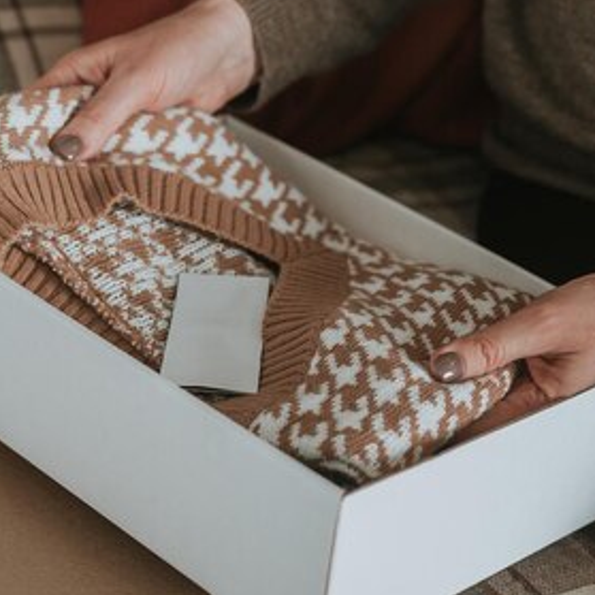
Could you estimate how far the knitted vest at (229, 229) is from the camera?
Its depth is about 1.367 m.

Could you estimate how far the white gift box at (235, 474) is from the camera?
Its depth is about 1.173 m.

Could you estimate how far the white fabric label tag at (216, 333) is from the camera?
Its depth is about 1.282 m.

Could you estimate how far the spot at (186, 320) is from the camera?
Its depth is about 1.283 m.

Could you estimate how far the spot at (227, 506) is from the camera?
Its depth is about 1.187 m.

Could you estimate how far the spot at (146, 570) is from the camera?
Its depth is about 1.271 m.

